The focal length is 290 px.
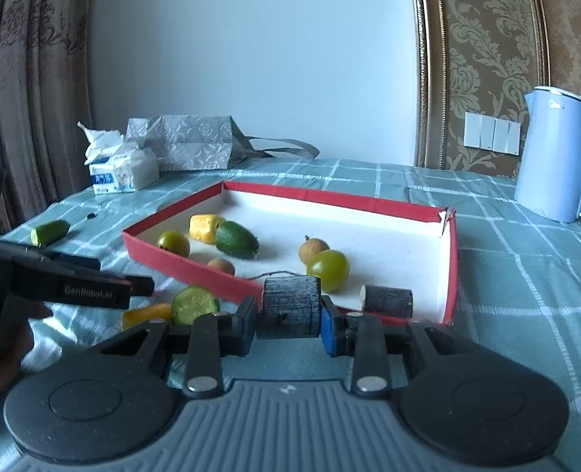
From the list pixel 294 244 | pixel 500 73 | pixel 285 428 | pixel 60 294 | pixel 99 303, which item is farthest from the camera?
pixel 500 73

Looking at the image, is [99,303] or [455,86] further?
[455,86]

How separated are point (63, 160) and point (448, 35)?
1300 mm

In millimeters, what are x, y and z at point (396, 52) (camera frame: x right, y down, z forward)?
(287, -488, 623)

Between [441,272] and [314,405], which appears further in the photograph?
[441,272]

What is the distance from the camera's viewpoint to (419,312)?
0.205 m

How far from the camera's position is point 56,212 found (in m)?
0.440

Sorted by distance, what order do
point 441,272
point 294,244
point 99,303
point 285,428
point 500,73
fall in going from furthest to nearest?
1. point 500,73
2. point 294,244
3. point 441,272
4. point 99,303
5. point 285,428

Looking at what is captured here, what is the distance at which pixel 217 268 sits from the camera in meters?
0.231

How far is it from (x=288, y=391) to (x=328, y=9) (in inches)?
34.32

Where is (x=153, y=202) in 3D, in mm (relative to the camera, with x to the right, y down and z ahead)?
(-230, -55, 446)

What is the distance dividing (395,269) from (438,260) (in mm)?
53

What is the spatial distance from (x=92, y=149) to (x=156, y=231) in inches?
14.68

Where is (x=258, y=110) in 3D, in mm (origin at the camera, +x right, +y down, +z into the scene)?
(-95, -377, 807)

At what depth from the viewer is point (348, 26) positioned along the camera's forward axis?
0.625 m

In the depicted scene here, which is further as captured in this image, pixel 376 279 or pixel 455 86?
pixel 455 86

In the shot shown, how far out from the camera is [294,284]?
13.2 cm

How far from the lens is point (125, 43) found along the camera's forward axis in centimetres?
79.7

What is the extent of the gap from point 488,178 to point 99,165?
850 millimetres

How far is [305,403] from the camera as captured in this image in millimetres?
52

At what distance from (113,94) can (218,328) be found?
122.7 centimetres

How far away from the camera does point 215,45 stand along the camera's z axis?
74.4 centimetres

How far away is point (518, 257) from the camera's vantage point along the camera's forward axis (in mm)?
261
